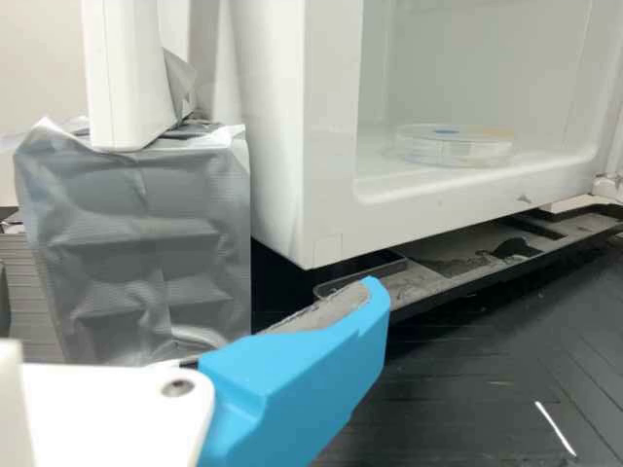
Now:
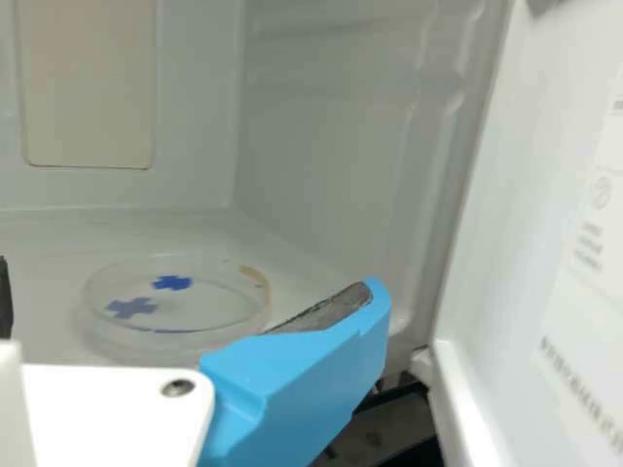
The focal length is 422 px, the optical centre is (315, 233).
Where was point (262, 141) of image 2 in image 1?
[418, 53]
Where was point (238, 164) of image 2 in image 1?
[388, 80]
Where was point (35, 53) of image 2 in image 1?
out of view
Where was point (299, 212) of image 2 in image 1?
[466, 101]
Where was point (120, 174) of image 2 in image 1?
hidden
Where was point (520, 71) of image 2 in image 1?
out of view
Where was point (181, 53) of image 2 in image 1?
out of view
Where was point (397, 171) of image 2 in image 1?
[579, 40]
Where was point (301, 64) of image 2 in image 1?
out of view
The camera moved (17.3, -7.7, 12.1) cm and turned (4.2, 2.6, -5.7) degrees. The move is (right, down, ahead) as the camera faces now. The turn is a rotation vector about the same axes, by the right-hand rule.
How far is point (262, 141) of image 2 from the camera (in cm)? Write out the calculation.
In image 1: (418, 53)
Lens distortion: small
With the camera's turn undone = (418, 53) rotated by (-4.2, -2.6, 5.7) degrees = (411, 100)
Shift in x = 411 - 262 = 149 px
Pixels from centre = 411 - 315 = 96 px
Depth = (focal length * move right - pixels from centre * move ahead) / shift = (422 * 17.3 - 96 * 12.1) / 149 = (7300.6 - 1161.6) / 149 = 6139 / 149 = 41.2 cm
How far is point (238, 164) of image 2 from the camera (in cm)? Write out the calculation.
In image 1: (388, 80)
Lens distortion: small
With the camera's turn undone = (388, 80) rotated by (-4.2, -2.6, 5.7) degrees = (380, 122)
Shift in x = 380 - 238 = 142 px
Pixels from centre = 380 - 315 = 65 px
Depth = (focal length * move right - pixels from centre * move ahead) / shift = (422 * 17.3 - 65 * 12.1) / 142 = (7300.6 - 786.5) / 142 = 6514.1 / 142 = 45.9 cm
